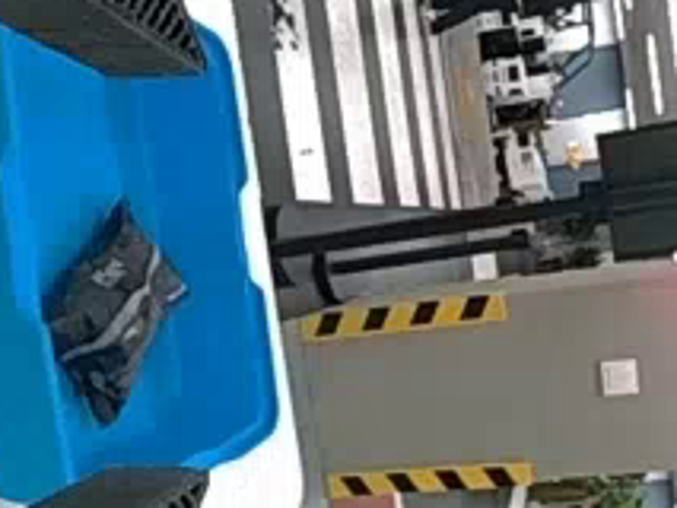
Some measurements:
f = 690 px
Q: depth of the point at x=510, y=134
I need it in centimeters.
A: 964.2 cm
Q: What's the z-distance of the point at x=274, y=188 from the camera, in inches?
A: 106.3 in
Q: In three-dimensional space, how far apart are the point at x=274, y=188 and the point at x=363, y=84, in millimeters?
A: 1553 mm
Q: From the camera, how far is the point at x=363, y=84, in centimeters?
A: 401.4 cm
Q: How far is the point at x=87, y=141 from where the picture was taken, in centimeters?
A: 52.5 cm
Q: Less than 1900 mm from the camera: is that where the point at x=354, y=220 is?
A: No
